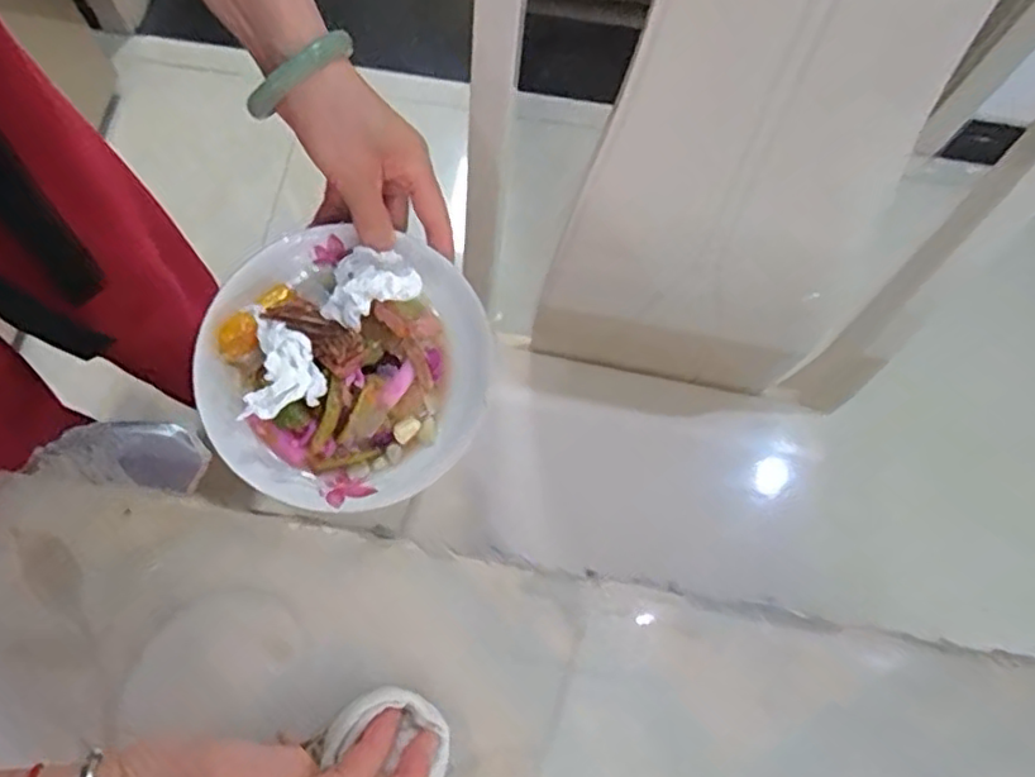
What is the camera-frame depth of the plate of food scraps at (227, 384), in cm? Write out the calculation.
Opposite edges: (193, 362), (493, 362)
Physical size across the view: about 17.5 cm
Size in the image = 493 - 193 = 300 px
Focal length: about 750 px
Distance = focal length * physical size / size in the image = 750 * 17.5 / 300 = 43.8 cm
